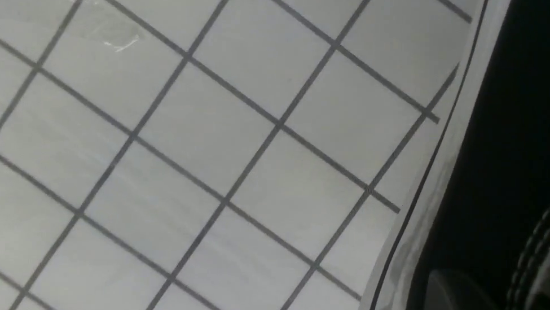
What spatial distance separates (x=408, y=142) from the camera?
0.769ft

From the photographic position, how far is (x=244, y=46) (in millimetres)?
235

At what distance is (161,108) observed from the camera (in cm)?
23.5

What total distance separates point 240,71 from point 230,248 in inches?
3.22

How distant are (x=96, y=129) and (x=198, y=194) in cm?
5.6

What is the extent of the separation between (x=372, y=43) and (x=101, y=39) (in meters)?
0.123

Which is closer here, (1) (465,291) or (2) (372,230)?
(1) (465,291)

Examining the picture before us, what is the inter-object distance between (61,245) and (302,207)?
113mm

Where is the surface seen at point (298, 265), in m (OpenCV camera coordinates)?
(0.011, 0.052, 0.235)

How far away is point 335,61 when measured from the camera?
0.234 m

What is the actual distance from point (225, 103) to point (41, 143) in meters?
0.087

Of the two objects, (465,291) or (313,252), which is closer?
(465,291)

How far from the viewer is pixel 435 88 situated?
9.23 inches

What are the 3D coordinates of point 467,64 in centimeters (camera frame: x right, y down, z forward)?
(8.7, -4.0, 23.3)

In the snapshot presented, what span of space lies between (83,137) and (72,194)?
2.7cm

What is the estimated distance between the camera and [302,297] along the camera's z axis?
0.235 m

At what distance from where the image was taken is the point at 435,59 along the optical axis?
23.4cm

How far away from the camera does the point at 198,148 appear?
235 millimetres

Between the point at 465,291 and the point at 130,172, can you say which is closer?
the point at 465,291

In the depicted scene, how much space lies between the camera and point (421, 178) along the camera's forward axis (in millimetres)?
232

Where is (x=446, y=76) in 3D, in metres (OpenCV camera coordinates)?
(0.078, -0.035, 0.234)
